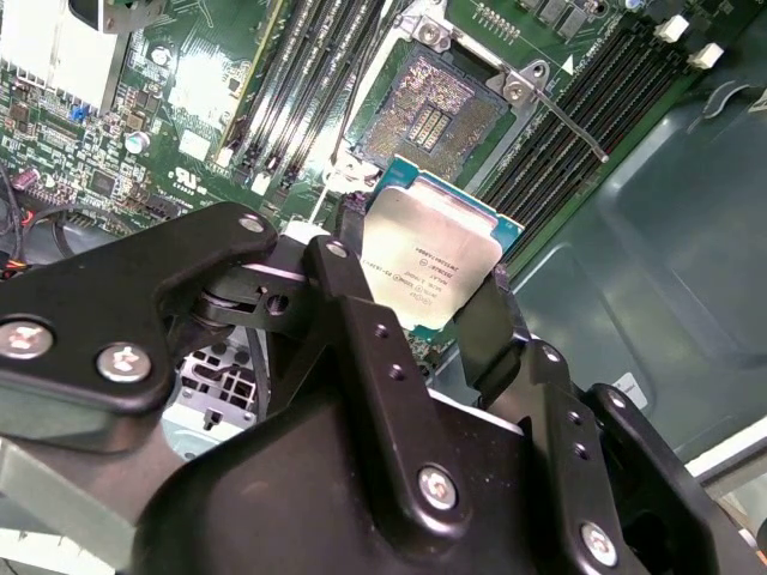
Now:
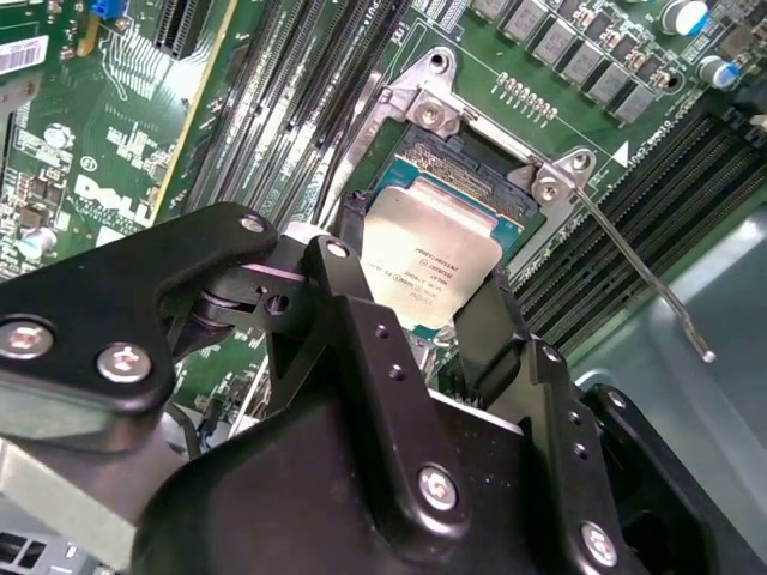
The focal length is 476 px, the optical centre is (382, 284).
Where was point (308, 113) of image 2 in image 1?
[343, 35]
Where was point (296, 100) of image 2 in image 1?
[334, 26]
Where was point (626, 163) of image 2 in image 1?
[572, 72]
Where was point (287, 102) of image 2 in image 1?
[327, 28]
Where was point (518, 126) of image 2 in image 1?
[492, 43]
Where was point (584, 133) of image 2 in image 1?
[539, 48]
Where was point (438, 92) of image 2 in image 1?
[435, 17]
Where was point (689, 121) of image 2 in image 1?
[613, 36]
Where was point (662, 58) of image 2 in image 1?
out of view
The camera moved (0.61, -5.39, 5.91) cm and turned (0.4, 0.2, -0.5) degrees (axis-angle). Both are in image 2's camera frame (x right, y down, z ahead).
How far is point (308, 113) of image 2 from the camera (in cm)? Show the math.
Same point in image 1: (343, 35)
Lens distortion: small
Without the rotation = (343, 35) rotated by (-0.4, -0.2, 0.5) degrees = (344, 39)
Shift in y = 39 - 113 = -74 px
Pixels from centre = 39 - 284 = -245 px
Depth = (focal length * move down - pixels from centre * move ahead) / shift = (476 * (-5.39) - (-245) * 5.91) / (-74) = (-2565.64 - (-1447.95)) / (-74) = -1117.69 / (-74) = 15.1 cm
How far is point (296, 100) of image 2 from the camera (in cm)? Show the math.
Same point in image 1: (334, 26)
Lens distortion: small
Without the rotation = (334, 26) rotated by (-0.4, -0.2, 0.5) degrees = (335, 30)
Shift in y = 30 - 100 = -70 px
Pixels from centre = 30 - 284 = -254 px
Depth = (focal length * move down - pixels from centre * move ahead) / shift = (476 * (-5.39) - (-254) * 5.91) / (-70) = (-2565.64 - (-1501.14)) / (-70) = -1064.5 / (-70) = 15.2 cm
